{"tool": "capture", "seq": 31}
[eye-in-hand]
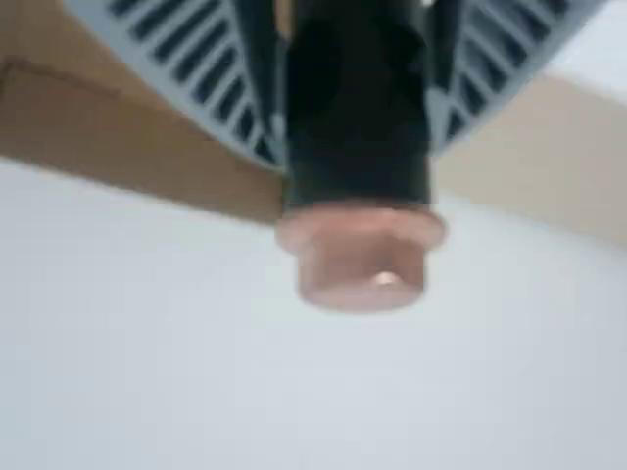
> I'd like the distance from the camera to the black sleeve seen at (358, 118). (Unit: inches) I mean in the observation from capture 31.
4.1
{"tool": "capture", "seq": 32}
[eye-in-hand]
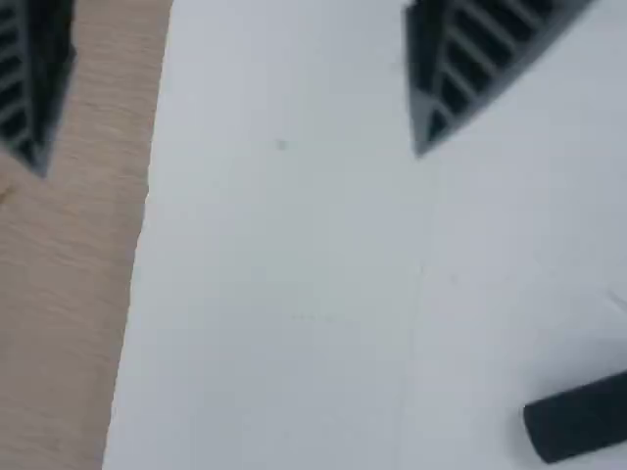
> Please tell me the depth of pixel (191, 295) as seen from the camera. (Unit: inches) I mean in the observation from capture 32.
10.2
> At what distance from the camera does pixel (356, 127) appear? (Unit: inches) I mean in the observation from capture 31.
4.1
